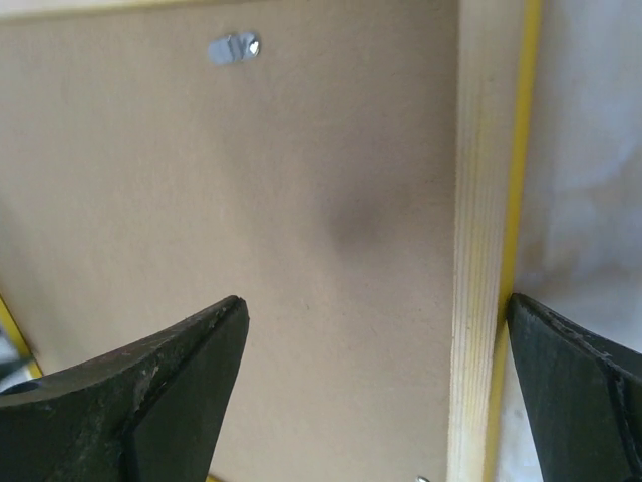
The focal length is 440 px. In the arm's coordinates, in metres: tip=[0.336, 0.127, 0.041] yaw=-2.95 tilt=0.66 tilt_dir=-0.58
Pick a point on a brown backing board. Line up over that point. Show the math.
Brown backing board: pixel (179, 181)
Where the gripper would land: (404, 277)
Error right in the image ≈ -0.120 m
Error up in the image ≈ 0.021 m
Image right, in the arm's axes = (cos(yaw), sin(yaw)) = (cos(-2.95), sin(-2.95)) = (-0.982, -0.190)
Image up, in the arm's axes = (-sin(yaw), cos(yaw)) = (0.190, -0.982)
Move = error right × image right + error up × image up = -0.120 × (-0.982, -0.190) + 0.021 × (0.190, -0.982) = (0.122, 0.002) m
Target = tip + move = (0.336, 0.127) + (0.122, 0.002) = (0.458, 0.129) m
Length of the move = √(0.122² + 0.002²) = 0.122 m
Already lined up (within 0.02 m)? 0.122 ≥ 0.02, so no
